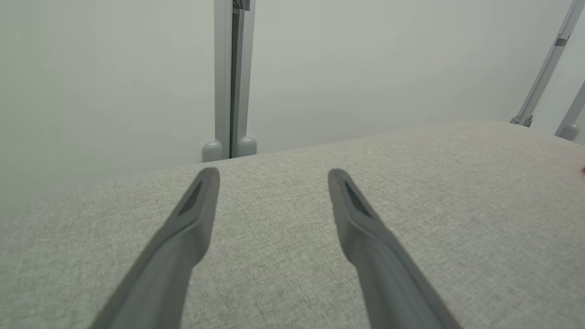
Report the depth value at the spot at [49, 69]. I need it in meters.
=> 0.358 m
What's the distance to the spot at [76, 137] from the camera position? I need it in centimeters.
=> 41.4 cm
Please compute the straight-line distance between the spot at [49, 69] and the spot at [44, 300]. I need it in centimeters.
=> 36.1 cm
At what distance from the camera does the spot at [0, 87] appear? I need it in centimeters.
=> 34.0 cm
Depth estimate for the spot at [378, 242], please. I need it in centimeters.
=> 7.3 cm
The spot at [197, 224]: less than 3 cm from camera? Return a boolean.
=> false
